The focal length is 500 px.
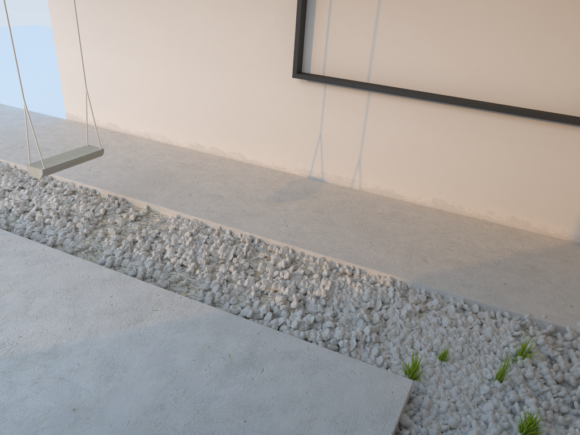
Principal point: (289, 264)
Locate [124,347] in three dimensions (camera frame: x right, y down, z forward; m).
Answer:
(-0.68, 0.34, 2.04)

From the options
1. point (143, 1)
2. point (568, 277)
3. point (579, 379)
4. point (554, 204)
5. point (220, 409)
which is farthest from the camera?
point (143, 1)

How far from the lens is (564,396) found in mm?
2049

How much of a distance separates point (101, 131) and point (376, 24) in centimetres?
272

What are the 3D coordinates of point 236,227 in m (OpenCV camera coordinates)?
(-0.34, -0.23, 3.15)

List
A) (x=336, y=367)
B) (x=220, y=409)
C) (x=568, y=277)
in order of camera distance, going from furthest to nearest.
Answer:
(x=568, y=277) → (x=336, y=367) → (x=220, y=409)

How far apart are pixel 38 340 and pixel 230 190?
193cm

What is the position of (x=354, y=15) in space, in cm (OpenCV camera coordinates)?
(43, -164, 328)

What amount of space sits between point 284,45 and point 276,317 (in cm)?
216

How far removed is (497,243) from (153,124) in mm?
3031

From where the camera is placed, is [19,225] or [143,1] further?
[143,1]

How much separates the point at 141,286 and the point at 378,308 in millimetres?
1190

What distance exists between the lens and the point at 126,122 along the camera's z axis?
4.57m

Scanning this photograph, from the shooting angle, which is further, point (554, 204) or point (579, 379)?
point (554, 204)

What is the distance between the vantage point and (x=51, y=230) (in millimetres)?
2995

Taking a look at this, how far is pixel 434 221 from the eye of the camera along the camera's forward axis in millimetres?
3443

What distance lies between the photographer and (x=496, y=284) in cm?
278

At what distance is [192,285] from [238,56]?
2039 millimetres

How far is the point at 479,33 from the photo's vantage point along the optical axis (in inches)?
119

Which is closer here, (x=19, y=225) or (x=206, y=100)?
(x=19, y=225)

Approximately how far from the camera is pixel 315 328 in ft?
7.87

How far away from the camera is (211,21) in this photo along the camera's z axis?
3.77 metres

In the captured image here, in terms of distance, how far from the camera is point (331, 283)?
268 centimetres
